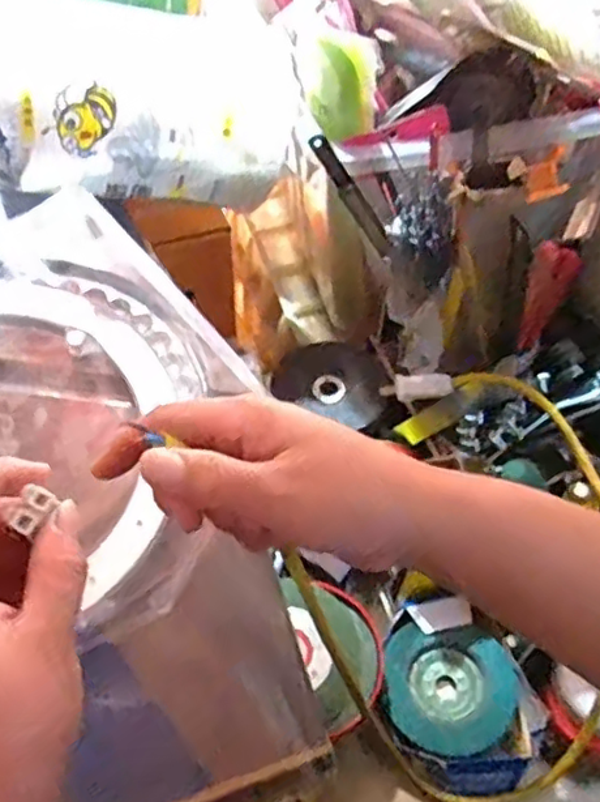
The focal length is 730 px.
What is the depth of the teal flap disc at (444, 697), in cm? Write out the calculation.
Edges: (384, 690), (523, 690)
Physical size across the view ≈ 10.4 cm
Size in pixels = 523 - 384 = 139 px
Distance = focal length · physical size / size in pixels = 730 · 10.4 / 139 = 54.6 cm
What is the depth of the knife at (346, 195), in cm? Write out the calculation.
Edges: (311, 137), (390, 257)
Physical size across the view ≈ 8.8 cm
Size in pixels = √((390 - 311)² + (257 - 137)²) = 144 px
Distance = focal length · physical size / size in pixels = 730 · 8.8 / 144 = 44.6 cm
